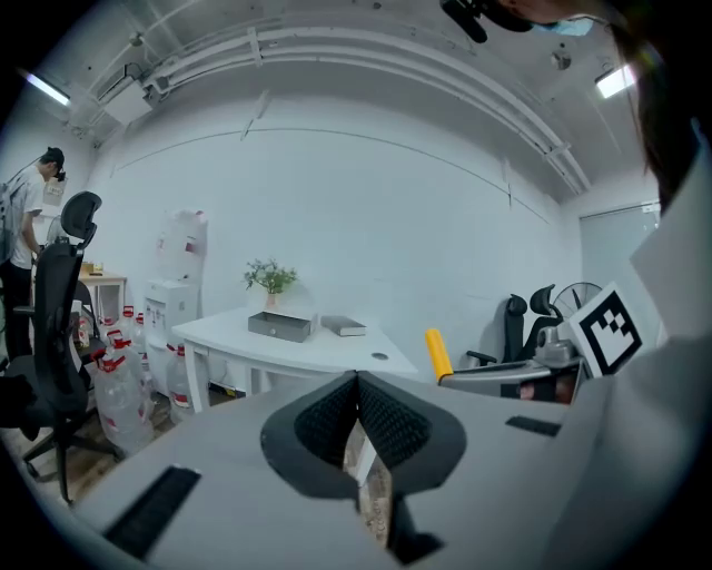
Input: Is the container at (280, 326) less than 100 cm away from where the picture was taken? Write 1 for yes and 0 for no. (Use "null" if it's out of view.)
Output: 1
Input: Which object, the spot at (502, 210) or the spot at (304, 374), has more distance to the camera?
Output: The spot at (502, 210)
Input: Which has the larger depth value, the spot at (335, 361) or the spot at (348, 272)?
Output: The spot at (348, 272)
